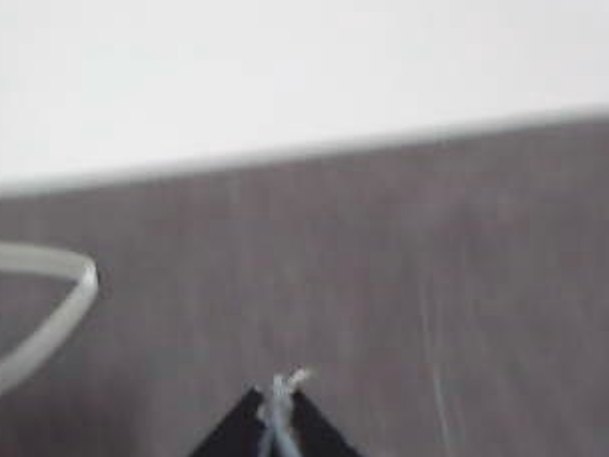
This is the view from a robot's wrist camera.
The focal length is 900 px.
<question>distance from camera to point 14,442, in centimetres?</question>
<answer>About 44.3 cm.</answer>
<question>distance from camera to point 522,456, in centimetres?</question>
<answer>About 40.9 cm.</answer>
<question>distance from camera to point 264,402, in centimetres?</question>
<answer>About 12.2 cm.</answer>
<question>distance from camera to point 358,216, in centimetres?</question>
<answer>About 64.8 cm.</answer>
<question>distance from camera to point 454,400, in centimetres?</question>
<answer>About 44.8 cm.</answer>
